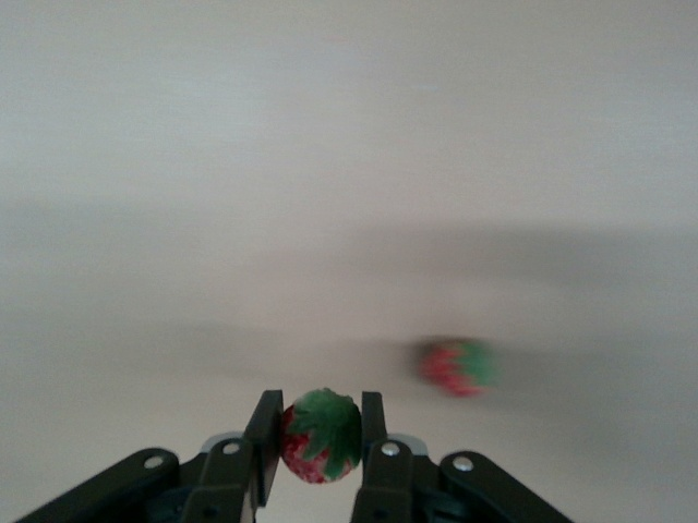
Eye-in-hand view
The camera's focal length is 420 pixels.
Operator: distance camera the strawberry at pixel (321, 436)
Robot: 13.8 centimetres
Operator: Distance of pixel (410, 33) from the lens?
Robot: 22.1 centimetres
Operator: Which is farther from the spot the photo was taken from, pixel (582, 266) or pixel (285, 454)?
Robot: pixel (582, 266)
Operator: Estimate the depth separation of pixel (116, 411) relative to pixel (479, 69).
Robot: 6.9 centimetres
